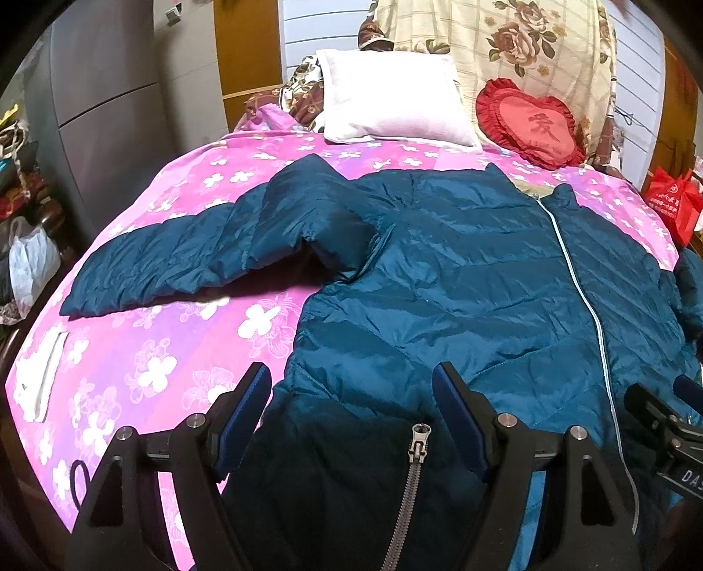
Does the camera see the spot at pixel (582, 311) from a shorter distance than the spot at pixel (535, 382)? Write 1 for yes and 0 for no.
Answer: 0
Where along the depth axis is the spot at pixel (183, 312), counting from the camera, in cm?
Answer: 22.6 centimeters.
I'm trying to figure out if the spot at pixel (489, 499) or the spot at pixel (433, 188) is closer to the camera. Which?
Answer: The spot at pixel (489, 499).
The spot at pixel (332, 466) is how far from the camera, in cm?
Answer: 12.2 centimeters.
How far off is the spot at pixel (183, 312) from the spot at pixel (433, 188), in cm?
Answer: 32.7 centimeters.
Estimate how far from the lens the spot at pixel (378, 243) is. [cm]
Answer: 23.2 centimeters.
